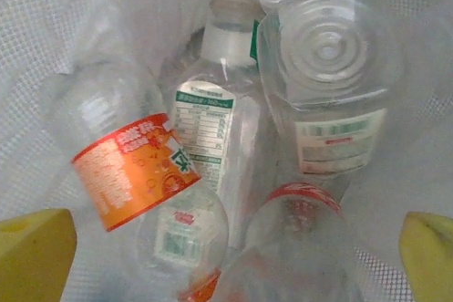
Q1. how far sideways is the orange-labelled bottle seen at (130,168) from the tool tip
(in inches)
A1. left by 2.0

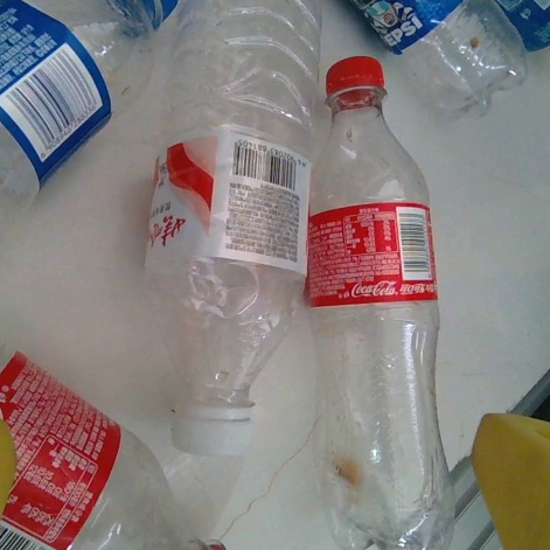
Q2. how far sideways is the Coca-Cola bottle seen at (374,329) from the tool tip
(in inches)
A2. right by 2.4

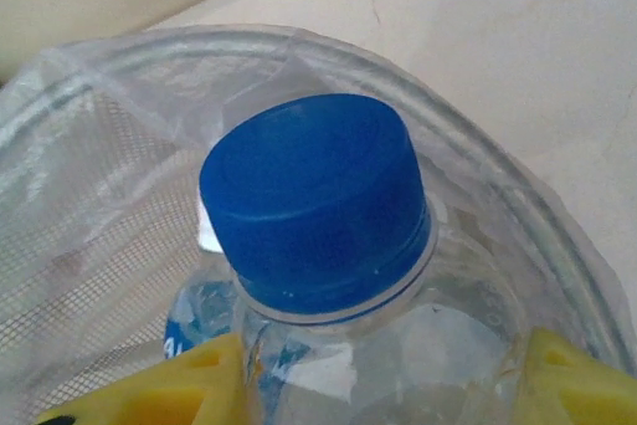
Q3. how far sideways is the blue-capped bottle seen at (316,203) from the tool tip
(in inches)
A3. left by 0.4

